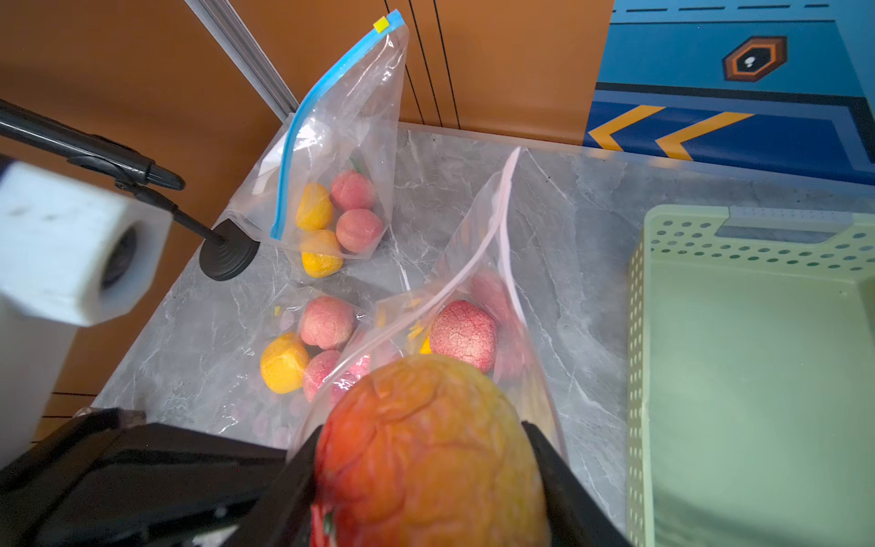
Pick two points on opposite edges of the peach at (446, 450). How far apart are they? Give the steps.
Real size ≈ 5.0 cm
Endpoints: (316, 450), (532, 450)
Apparent size = 532 − 316 = 216 px
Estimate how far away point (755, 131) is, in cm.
35.4
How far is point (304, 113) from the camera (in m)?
0.31
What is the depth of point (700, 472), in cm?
27.3
